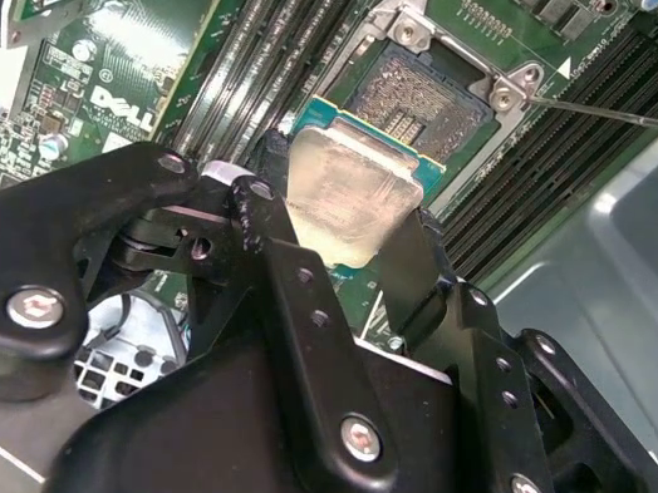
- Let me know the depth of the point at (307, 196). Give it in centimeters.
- Its depth is about 14.8 cm.
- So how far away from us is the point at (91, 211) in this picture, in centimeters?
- Looks like 7.9 cm.
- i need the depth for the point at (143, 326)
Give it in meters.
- Maybe 0.289 m.
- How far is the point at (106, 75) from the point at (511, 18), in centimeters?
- approx 15.3 cm
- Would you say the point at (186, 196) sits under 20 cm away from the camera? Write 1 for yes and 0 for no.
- 1
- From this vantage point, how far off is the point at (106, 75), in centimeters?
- Looks like 18.7 cm.
